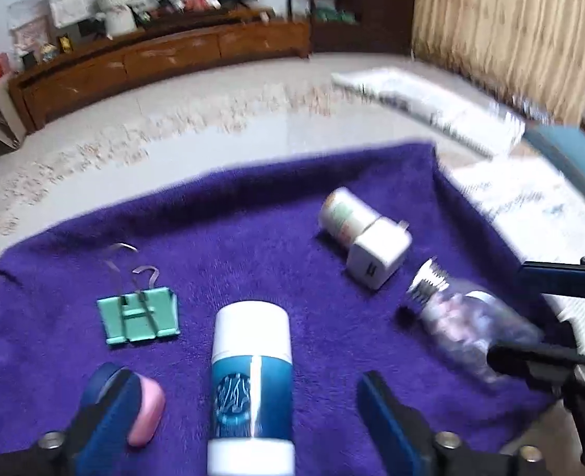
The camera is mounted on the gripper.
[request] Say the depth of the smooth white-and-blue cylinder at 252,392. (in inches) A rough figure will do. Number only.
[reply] 4
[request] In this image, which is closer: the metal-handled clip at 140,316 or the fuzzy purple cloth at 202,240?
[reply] metal-handled clip
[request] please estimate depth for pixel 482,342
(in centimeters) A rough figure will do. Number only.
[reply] 14
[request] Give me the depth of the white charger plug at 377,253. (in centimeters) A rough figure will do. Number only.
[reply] 17
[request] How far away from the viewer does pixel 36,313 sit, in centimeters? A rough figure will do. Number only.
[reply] 15
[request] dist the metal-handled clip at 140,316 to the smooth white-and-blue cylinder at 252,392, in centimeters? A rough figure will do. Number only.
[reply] 8
